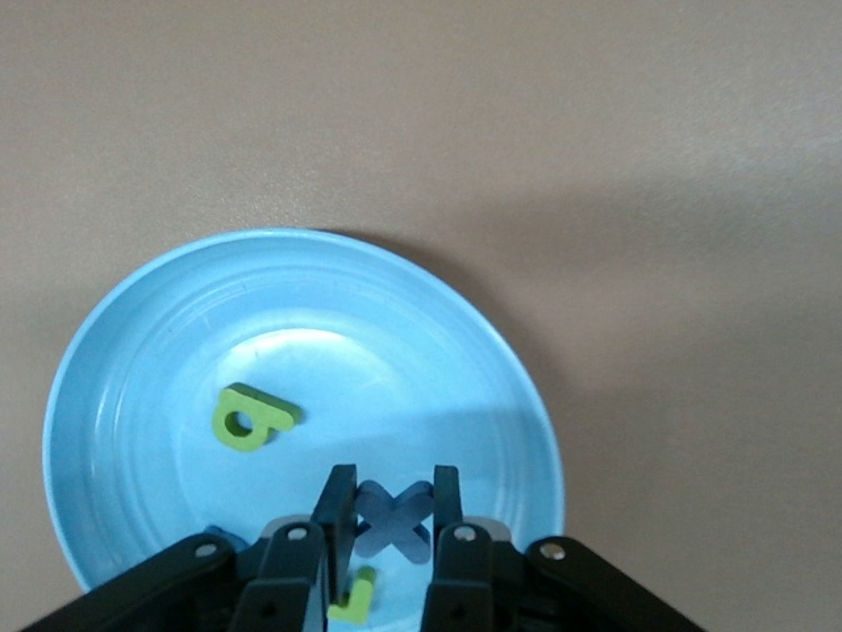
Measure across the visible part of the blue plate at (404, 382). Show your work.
Actual span ≈ 18.1 cm
Edges: (46, 421), (527, 375)
Apparent span = √((527 − 46)² + (421 − 375)²) = 483 px
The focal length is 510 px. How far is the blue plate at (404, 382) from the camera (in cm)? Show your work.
Distance from the camera = focal length × actual span / apparent span = 510 × 18.1 / 483 = 19.1 cm
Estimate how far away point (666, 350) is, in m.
0.194
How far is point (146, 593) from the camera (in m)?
0.096
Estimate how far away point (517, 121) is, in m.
0.185
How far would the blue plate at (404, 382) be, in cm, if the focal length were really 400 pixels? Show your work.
Distance from the camera = focal length × actual span / apparent span = 400 × 18.1 / 483 = 15.0 cm
